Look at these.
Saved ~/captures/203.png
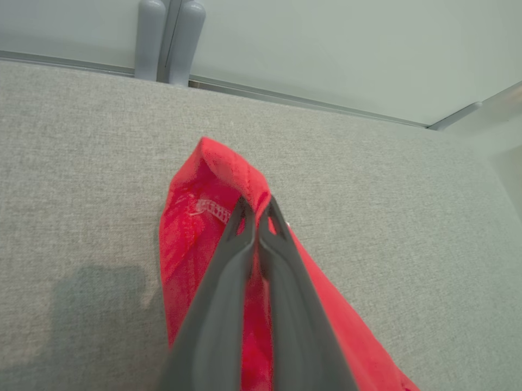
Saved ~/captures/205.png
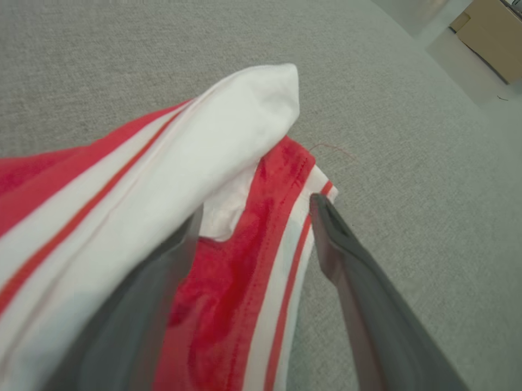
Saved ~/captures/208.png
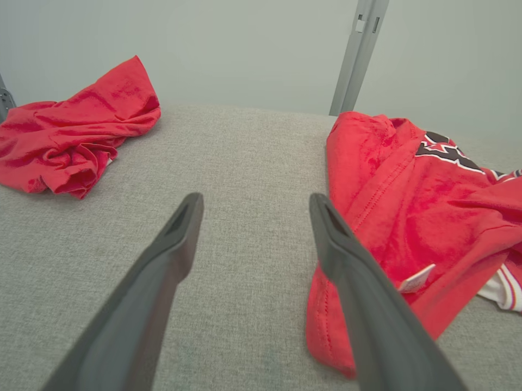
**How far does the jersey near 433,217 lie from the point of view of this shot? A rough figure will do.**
The jersey near 433,217 sits about 221 mm away.

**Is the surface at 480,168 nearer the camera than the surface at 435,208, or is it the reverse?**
The surface at 435,208 sits closer.

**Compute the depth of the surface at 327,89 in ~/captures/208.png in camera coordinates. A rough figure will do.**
Roughly 729 mm from the viewpoint.

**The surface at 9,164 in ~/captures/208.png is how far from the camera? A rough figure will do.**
Maybe 243 mm.

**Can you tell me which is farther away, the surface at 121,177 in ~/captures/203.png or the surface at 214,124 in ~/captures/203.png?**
The surface at 214,124 in ~/captures/203.png is further away.

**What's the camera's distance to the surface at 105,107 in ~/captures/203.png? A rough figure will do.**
Maybe 173 mm.

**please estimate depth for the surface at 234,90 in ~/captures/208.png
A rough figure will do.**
Approximately 728 mm.

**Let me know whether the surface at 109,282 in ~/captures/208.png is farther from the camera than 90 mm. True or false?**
true

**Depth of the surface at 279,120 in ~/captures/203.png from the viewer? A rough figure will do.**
Somewhere near 251 mm.

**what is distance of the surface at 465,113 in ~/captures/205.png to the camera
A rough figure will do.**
Close to 313 mm.

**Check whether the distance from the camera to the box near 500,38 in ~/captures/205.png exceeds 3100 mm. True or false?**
false

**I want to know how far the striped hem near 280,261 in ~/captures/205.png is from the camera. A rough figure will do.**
120 mm or so.

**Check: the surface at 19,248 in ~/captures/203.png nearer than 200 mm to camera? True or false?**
true

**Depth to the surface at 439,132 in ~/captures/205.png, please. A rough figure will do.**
256 mm or so.

